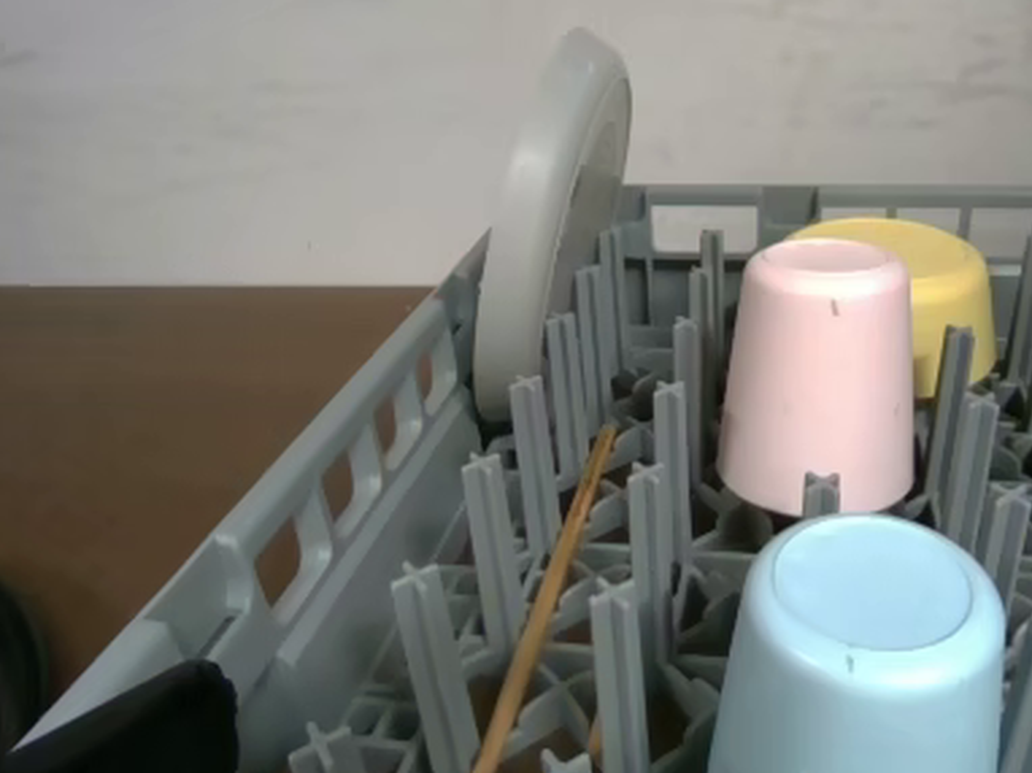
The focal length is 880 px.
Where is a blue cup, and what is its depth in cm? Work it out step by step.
Position in the image: (857, 693)
Endpoints: (723, 691), (1001, 708)
Apparent span = √((1001 − 723)² + (708 − 691)²) = 279 px
Real span ≈ 6.0 cm
Distance = focal length × real span ÷ apparent span = 880 × 6.0 ÷ 279 = 18.9 cm
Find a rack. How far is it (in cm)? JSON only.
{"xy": [360, 501], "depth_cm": 30.9}
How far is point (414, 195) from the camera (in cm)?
62.1
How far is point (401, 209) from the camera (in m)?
0.627
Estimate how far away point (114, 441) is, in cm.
48.1
